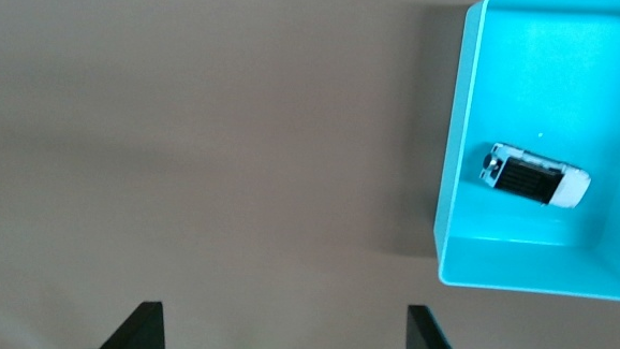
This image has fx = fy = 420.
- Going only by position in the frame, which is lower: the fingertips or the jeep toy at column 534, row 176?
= the fingertips
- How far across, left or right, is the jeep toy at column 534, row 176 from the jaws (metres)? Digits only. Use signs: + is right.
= +0.250
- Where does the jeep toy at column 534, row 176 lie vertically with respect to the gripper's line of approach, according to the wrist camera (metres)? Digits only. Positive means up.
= +0.012
